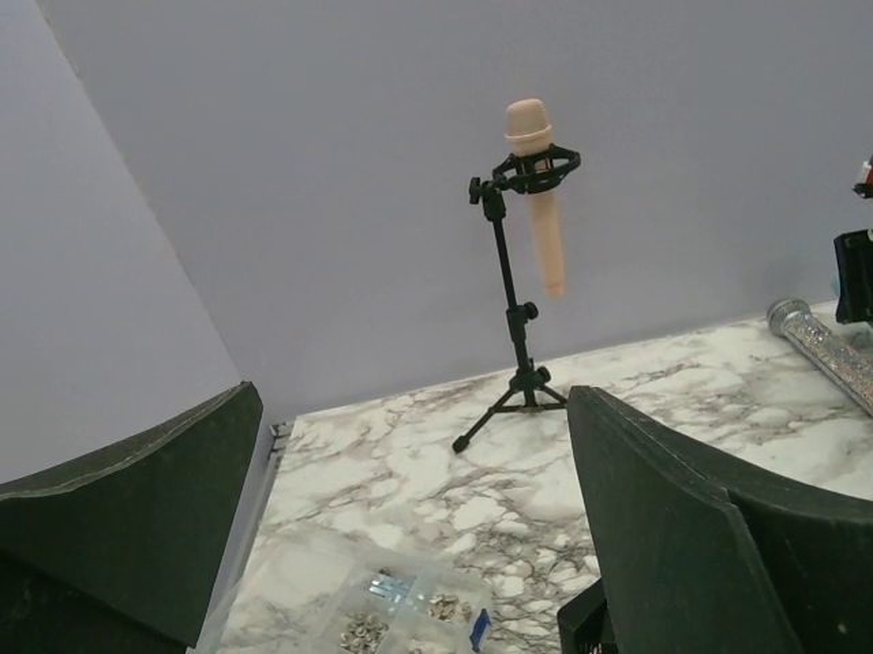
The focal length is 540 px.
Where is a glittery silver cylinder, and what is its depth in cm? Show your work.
Location: (793, 320)
Opposite edges: (817, 365), (840, 338)
Size in the image = √((840 - 817)² + (365 - 338)²) = 35 px
True size ≈ 4.0 cm
Distance from the camera = focal length · true size / size in the image = 540 · 4.0 / 35 = 61.7 cm
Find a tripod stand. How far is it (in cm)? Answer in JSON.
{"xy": [532, 180], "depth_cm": 58.0}
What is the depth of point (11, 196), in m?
0.465
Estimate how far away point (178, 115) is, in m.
0.620
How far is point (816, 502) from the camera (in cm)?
6.7
